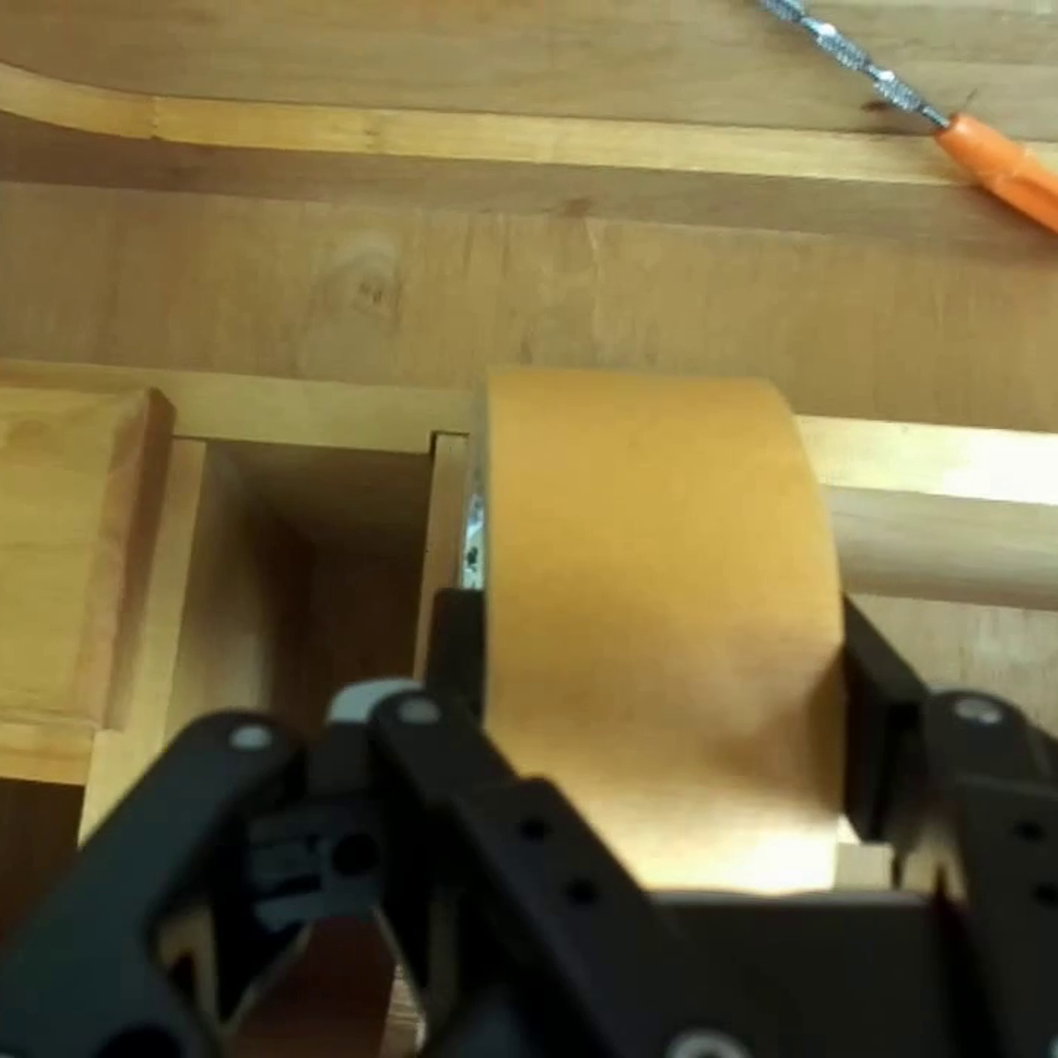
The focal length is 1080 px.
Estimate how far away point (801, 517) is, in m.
0.158
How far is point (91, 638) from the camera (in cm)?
24.3
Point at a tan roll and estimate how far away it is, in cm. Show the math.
Location: (664, 622)
Edge pixels: (488, 631), (841, 631)
Size in the image = 841 - 488 = 353 px
Physical size ~ 4.9 cm
Depth = focal length * physical size / size in the image = 1080 * 4.9 / 353 = 15.0 cm
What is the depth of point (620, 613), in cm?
15.0
